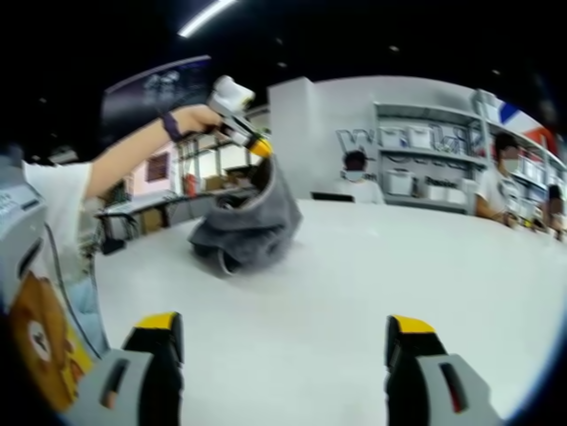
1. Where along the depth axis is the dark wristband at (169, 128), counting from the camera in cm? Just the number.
28.1
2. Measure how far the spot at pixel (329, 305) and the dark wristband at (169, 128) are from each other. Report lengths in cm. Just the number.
42.0
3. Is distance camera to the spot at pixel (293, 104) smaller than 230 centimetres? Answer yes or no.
No.
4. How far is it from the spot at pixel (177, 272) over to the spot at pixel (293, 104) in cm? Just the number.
369.3
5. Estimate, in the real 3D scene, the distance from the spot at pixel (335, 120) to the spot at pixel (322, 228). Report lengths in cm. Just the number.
316.3
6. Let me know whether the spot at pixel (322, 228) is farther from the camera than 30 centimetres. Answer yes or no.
Yes.
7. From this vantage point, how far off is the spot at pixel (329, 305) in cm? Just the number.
23.2
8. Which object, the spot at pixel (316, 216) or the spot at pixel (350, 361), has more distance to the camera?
spot at pixel (316, 216)
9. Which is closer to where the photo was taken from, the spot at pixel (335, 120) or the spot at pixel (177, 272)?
spot at pixel (177, 272)
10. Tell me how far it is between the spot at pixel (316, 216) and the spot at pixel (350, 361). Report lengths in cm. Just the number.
66.0
